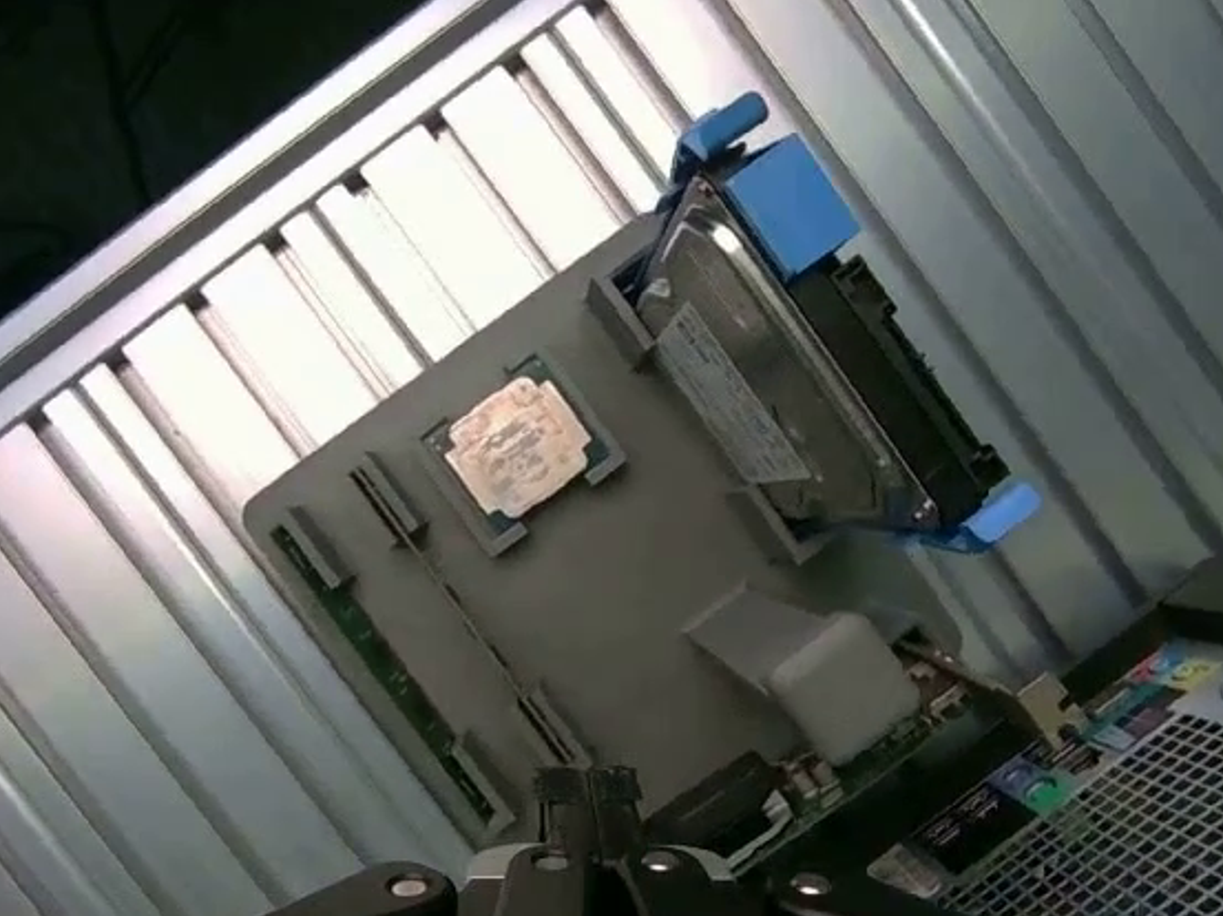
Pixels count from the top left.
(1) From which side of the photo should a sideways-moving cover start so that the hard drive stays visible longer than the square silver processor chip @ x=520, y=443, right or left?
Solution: left
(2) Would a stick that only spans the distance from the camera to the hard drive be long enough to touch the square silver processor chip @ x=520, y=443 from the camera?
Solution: no
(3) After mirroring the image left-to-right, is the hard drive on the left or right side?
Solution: left
